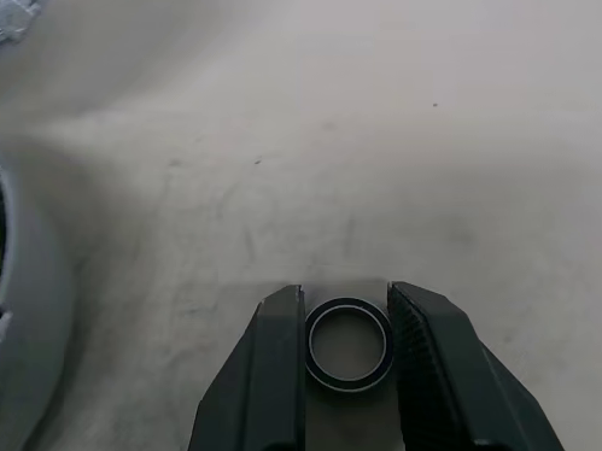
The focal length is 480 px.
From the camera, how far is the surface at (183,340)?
Around 3.8 in
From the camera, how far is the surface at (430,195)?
Around 4.5 in
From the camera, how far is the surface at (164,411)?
Around 3.5 in
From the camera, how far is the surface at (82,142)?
Around 4.9 in
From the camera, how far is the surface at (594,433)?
Around 3.4 in
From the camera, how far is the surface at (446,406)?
Around 2.5 in
